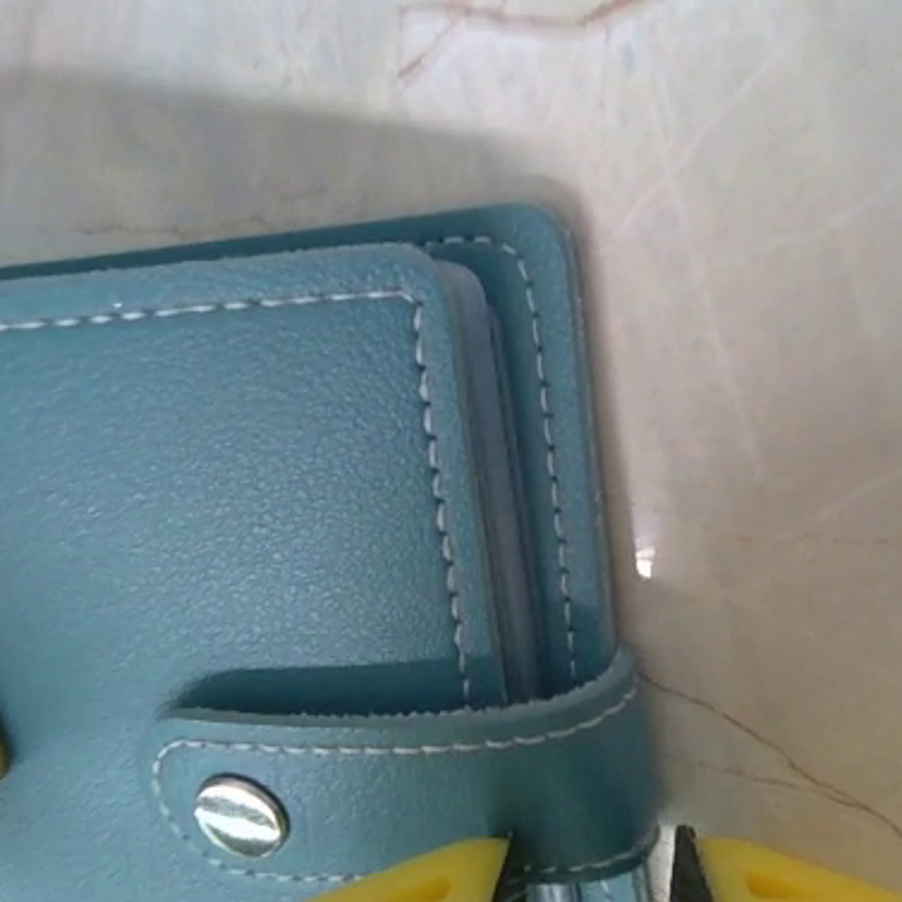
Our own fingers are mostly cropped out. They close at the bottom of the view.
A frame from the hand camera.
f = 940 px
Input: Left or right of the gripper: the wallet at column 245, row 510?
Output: left
